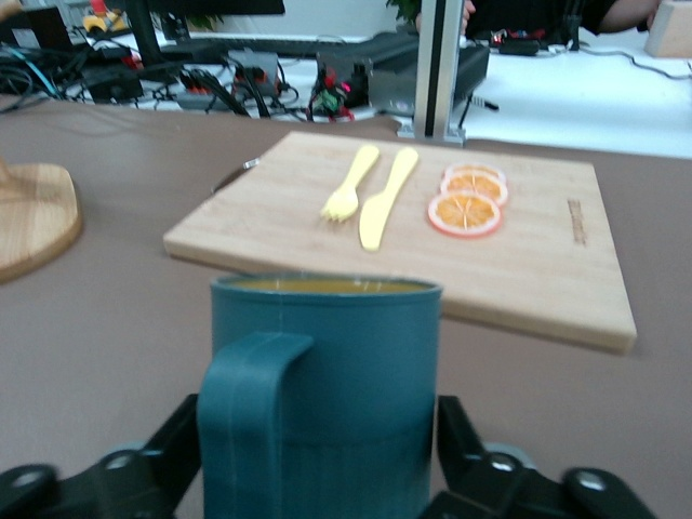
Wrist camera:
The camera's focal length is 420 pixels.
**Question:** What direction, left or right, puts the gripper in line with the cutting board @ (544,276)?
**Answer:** right

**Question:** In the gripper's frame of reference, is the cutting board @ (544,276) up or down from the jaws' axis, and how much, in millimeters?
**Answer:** 44 mm up

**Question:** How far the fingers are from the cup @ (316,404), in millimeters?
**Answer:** 55 mm

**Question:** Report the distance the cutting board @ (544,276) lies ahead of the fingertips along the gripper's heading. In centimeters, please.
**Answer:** 11.7 cm

